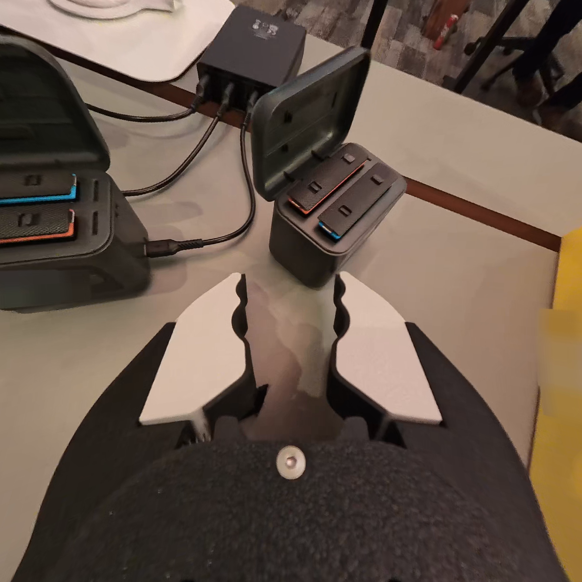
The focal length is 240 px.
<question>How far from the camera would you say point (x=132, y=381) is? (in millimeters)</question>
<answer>70 mm</answer>
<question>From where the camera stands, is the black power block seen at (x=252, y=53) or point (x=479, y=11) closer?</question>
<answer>the black power block seen at (x=252, y=53)</answer>
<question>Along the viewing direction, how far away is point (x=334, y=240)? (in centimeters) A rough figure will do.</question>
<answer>12 cm</answer>
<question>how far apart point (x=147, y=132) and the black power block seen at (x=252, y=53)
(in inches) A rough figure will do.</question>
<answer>4 in</answer>
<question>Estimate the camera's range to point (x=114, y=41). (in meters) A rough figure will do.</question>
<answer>0.22 m</answer>
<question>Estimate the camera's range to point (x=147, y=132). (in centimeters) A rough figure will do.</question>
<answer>19 cm</answer>
